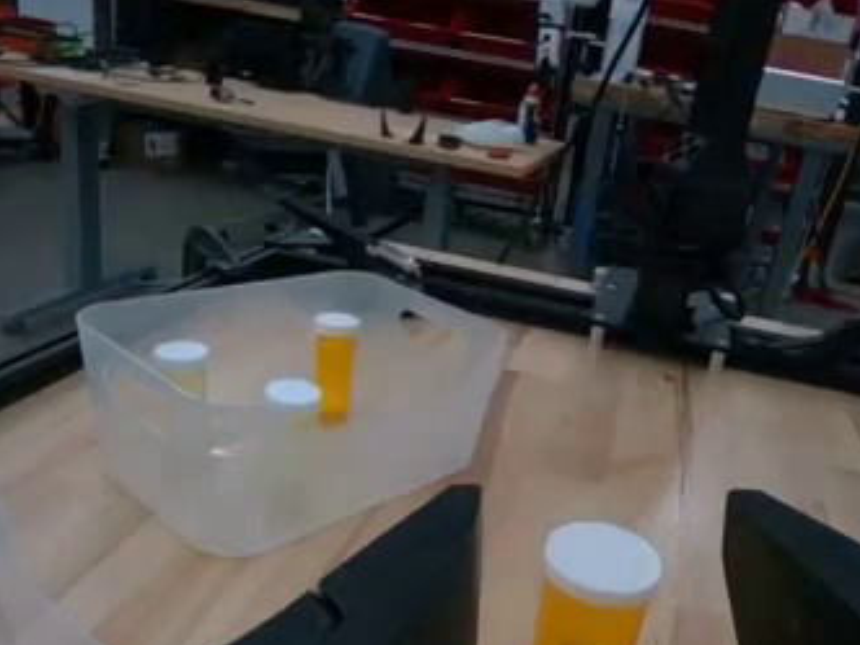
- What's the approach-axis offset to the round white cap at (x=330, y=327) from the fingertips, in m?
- 0.389 metres
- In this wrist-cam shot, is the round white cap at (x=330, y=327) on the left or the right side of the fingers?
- left
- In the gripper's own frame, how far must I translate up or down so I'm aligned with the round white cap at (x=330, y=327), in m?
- down by 0.082 metres
